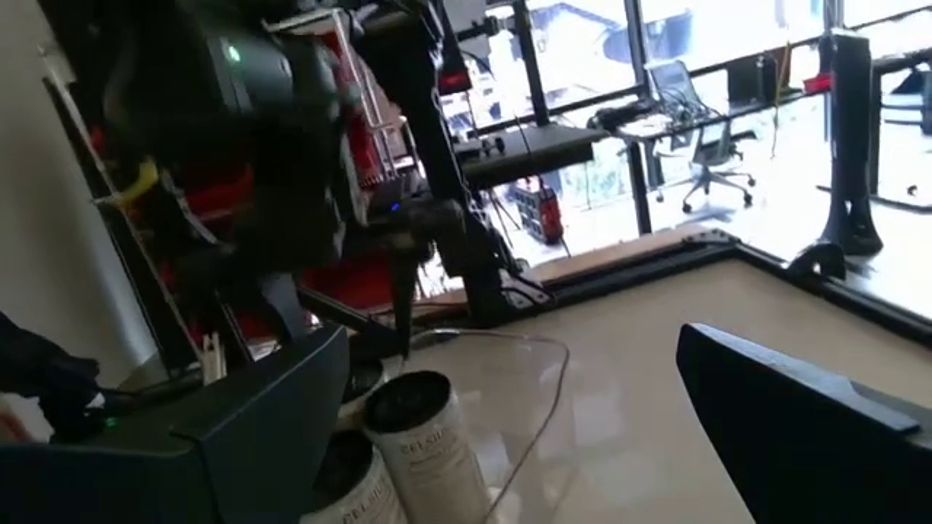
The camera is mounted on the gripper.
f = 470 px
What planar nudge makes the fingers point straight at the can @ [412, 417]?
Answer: 45mm left, 116mm down.
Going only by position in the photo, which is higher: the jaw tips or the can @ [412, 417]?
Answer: The jaw tips.
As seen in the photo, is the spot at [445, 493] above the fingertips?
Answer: No.
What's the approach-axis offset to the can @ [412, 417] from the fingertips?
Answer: ~118mm.
